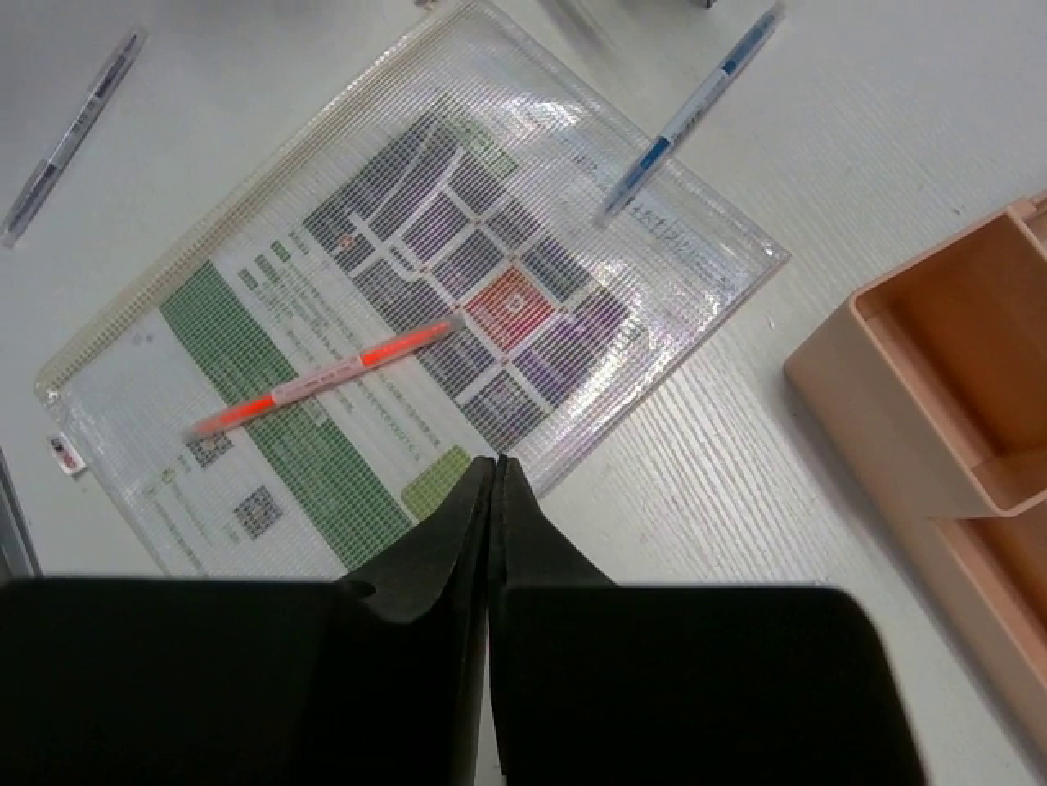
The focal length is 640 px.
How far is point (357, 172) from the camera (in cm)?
34.5
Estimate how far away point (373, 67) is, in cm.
35.7
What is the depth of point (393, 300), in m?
0.328
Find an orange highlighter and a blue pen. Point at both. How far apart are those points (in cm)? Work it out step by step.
Orange highlighter: pixel (347, 369), depth ~ 31.5 cm
Blue pen: pixel (736, 61), depth ~ 32.7 cm
Offset across the image ~ 25.3 cm
Depth offset = 32.7 - 31.5 = 1.2 cm
Total distance = sqrt(offset across the image**2 + depth offset**2) = sqrt(25.3**2 + 1.2**2) = 25.3 cm
